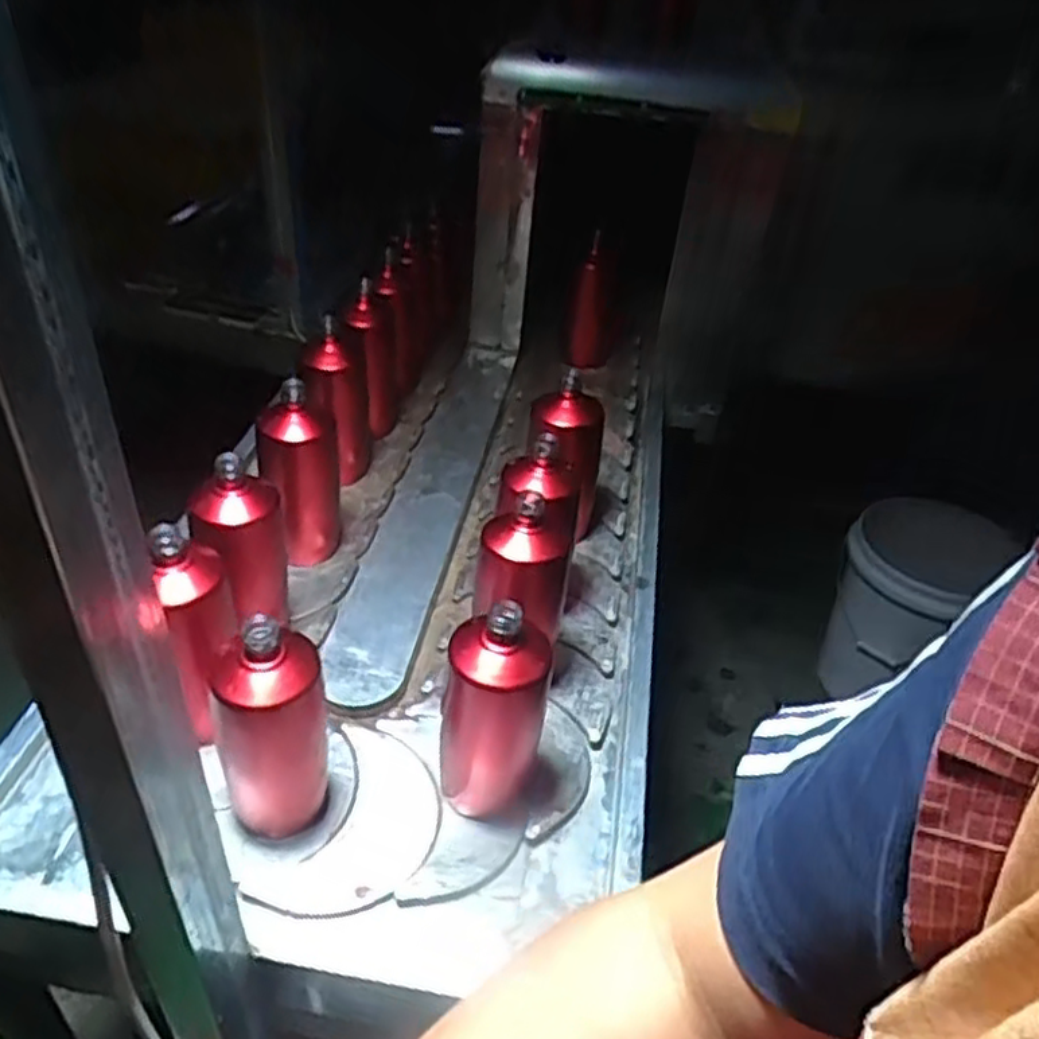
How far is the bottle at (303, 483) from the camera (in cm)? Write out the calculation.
Opposite edges: (290, 377), (309, 567)
Actual size ≈ 20.5 cm
Size in pixels = √((309 - 290)² + (567 - 377)²) = 191 px
Focal length ≈ 900 px
Depth = focal length × actual size / size in pixels = 900 × 20.5 / 191 = 96.6 cm
